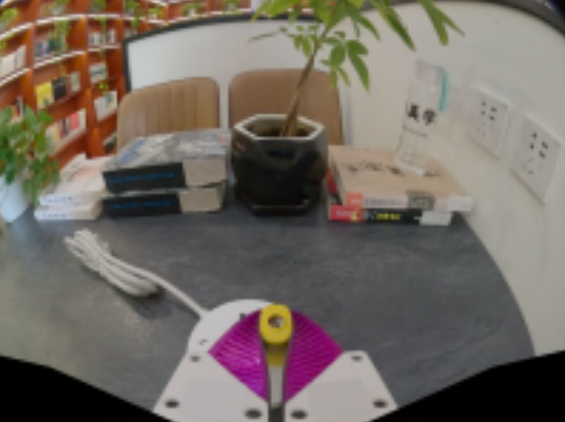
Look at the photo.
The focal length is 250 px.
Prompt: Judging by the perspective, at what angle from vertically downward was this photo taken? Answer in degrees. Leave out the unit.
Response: 54

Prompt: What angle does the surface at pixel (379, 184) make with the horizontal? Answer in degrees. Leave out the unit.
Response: 0

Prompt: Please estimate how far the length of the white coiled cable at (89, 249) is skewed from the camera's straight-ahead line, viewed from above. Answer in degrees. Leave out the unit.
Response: 71

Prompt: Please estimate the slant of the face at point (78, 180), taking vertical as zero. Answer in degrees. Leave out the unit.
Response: 89

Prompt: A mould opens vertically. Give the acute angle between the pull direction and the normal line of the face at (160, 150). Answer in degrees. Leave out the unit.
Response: 2

